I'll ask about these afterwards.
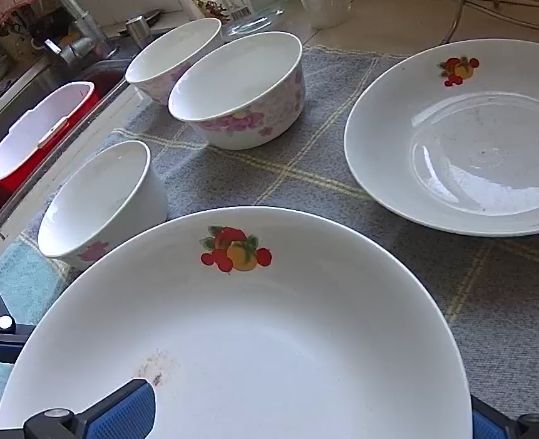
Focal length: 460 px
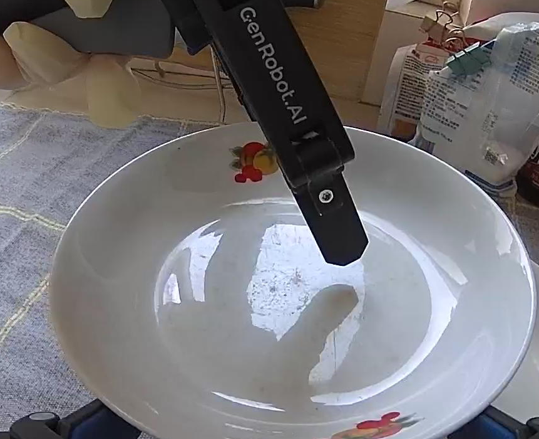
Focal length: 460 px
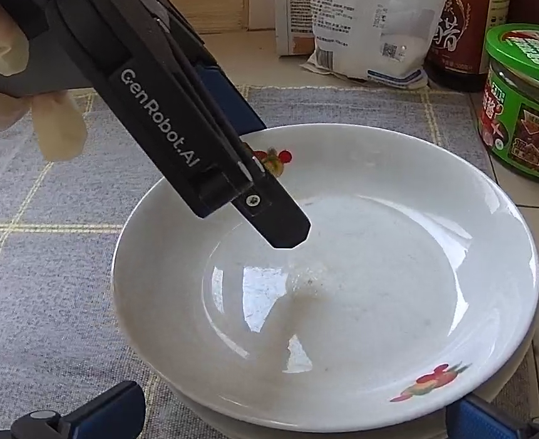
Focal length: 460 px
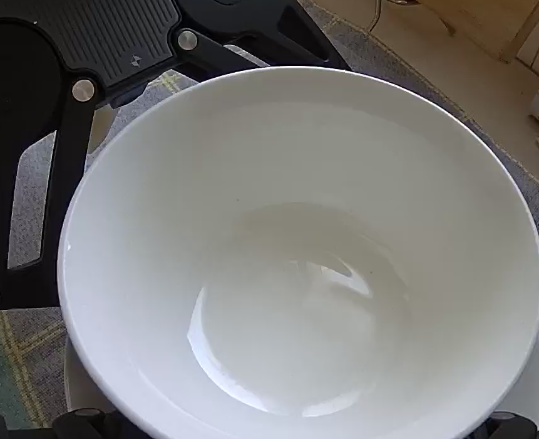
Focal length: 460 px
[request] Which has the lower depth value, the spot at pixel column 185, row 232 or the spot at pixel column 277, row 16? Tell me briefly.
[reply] The spot at pixel column 185, row 232.
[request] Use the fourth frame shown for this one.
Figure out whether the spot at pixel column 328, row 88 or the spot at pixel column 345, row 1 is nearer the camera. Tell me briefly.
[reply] The spot at pixel column 328, row 88, it seems.
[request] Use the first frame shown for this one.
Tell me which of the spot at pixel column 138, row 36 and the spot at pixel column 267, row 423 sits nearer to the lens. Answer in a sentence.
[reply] Pretty sure it's the spot at pixel column 267, row 423.
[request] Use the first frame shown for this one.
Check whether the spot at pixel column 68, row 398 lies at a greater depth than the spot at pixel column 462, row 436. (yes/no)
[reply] yes
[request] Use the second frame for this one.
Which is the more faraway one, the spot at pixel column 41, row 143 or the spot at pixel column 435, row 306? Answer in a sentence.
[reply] The spot at pixel column 41, row 143 is farther.
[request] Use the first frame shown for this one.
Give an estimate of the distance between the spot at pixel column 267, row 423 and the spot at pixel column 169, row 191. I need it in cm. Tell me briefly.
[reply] 25.5 centimeters or so.
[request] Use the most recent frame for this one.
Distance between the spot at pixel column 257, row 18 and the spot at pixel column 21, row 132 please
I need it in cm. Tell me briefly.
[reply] About 9.2 centimeters apart.
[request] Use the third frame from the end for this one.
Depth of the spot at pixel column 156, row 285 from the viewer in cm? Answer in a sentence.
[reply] It's 17.1 centimeters away.
